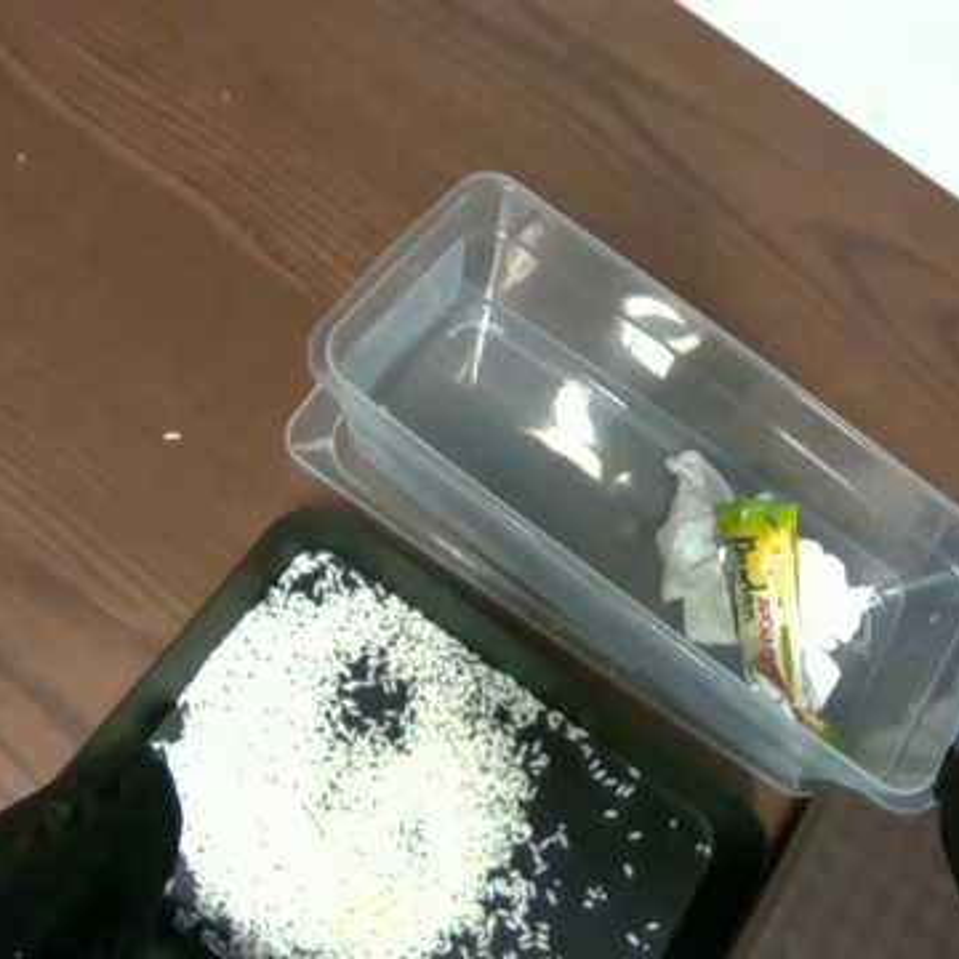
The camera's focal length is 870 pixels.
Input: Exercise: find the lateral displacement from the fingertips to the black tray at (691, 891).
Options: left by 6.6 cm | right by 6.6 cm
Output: right by 6.6 cm
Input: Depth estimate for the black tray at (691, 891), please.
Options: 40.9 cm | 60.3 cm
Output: 40.9 cm
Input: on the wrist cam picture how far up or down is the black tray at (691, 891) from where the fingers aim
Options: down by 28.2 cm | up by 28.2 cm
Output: down by 28.2 cm
